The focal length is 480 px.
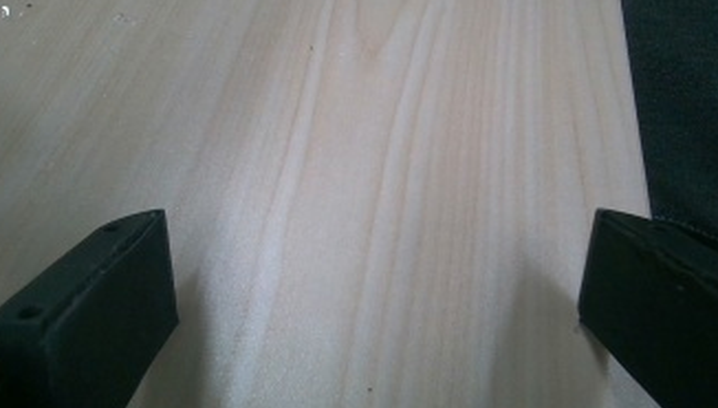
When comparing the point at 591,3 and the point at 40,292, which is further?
the point at 591,3

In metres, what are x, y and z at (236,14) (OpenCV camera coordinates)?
(-0.037, -0.058, 0.143)

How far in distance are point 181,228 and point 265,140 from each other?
31 mm

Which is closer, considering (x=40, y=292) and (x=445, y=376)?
(x=40, y=292)

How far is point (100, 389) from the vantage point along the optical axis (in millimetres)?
66

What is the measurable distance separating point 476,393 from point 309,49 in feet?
0.33

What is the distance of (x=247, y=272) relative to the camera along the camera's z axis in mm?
107

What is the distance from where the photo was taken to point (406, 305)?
0.11 metres

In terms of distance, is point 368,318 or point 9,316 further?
point 368,318

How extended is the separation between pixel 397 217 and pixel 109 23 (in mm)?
105

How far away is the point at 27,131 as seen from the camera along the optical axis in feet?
0.39

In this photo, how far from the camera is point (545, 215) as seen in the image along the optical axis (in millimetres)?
119

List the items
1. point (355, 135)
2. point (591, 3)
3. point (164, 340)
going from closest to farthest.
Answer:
point (164, 340)
point (355, 135)
point (591, 3)

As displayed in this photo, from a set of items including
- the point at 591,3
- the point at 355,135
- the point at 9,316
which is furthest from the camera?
the point at 591,3

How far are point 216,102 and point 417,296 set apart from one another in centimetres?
7.3

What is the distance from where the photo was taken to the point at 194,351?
9.8 cm

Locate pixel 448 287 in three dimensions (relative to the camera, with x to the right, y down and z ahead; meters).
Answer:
(0.020, 0.019, 0.109)

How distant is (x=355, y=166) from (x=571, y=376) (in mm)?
67

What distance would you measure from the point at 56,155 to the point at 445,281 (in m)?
0.10

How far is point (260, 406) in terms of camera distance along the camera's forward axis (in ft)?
0.31

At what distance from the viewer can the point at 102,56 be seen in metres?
0.13

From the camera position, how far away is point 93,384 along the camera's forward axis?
0.07 metres

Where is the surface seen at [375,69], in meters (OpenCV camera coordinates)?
(0.004, -0.038, 0.136)
